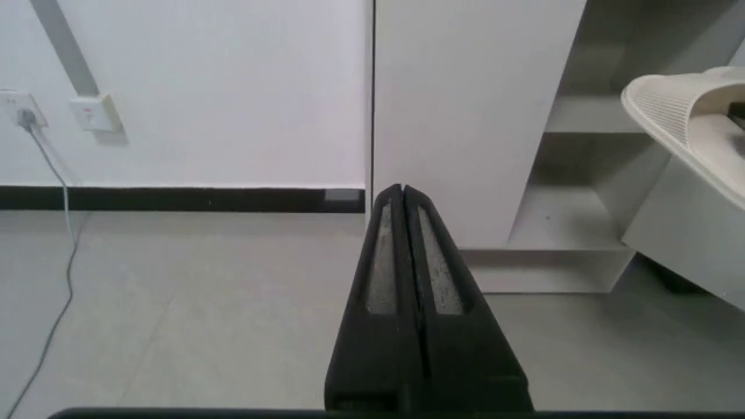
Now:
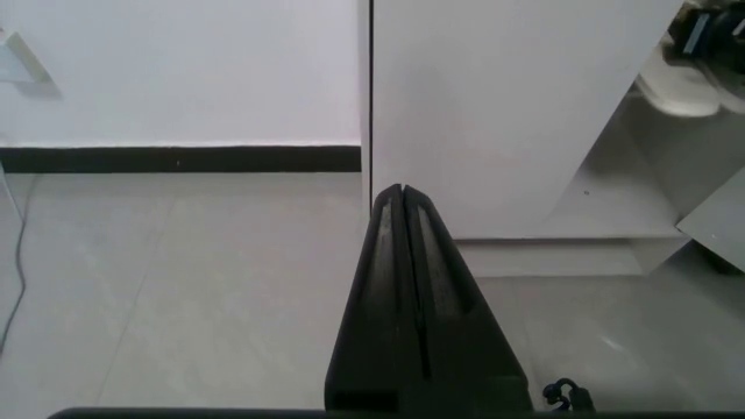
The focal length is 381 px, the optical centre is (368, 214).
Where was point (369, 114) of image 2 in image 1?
[371, 137]
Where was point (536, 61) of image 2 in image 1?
[483, 99]
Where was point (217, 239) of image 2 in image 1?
[239, 262]
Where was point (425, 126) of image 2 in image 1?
[411, 147]
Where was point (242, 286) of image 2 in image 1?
[260, 299]
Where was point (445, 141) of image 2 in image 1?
[426, 159]
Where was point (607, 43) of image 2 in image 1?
[528, 87]
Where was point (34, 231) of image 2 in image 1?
[84, 253]
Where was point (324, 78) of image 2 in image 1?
[336, 132]
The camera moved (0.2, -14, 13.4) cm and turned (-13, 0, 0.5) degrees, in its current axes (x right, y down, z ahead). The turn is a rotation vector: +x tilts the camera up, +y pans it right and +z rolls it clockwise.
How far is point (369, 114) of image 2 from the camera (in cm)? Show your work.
In image 1: (371, 137)
Lens distortion: small
Without the rotation = (371, 137) rotated by (13, 0, -0.5) degrees = (370, 41)
Disparity in y = 41 - 114 = -73 px
Pixels from centre = 41 - 214 = -173 px
Depth = (focal length · move down - pixels from centre · move ahead) / disparity = (381 · (-14) - (-173) · 13.4) / (-73) = (-5334 - (-2318.2)) / (-73) = -3015.8 / (-73) = 41.3 cm
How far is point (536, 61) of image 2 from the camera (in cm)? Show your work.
In image 1: (483, 99)
Lens distortion: small
Without the rotation = (483, 99) rotated by (13, 0, -0.5) degrees = (493, -5)
Disparity in y = -5 - 61 = -66 px
Pixels from centre = -5 - 214 = -219 px
Depth = (focal length · move down - pixels from centre · move ahead) / disparity = (381 · (-14) - (-219) · 13.4) / (-66) = (-5334 - (-2934.6)) / (-66) = -2399.4 / (-66) = 36.4 cm
